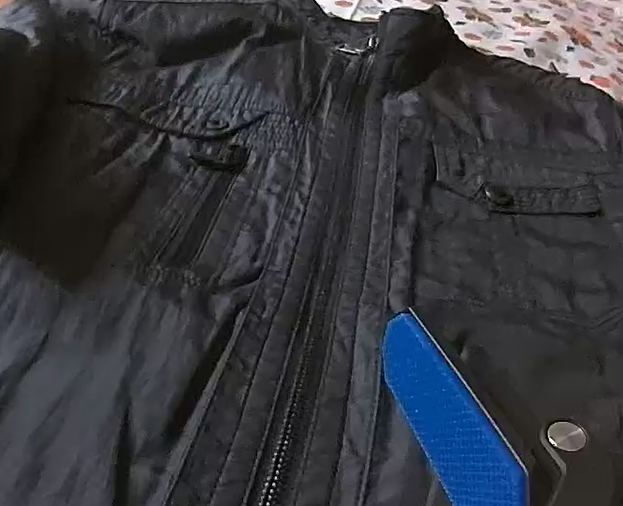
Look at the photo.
What's the camera depth reading for the black zip jacket at (248, 267) in inches? 10.0 inches.
For this image, determine the depth of the zipper at (303, 360). I need it in inches. 8.4 inches.
Depth reading at the point at (189, 273) in inches? 9.4 inches.
What's the distance to the point at (605, 357) from the camera position in inches? 9.2 inches.
Quick one: depth of the point at (473, 186) in inches? 12.9 inches.
Tell me if the point at (470, 236) is farther away than the point at (396, 446). (yes/no) Yes.
Determine the distance from the zipper at (303, 360) to the point at (289, 422). I need it in inches. 1.2 inches.
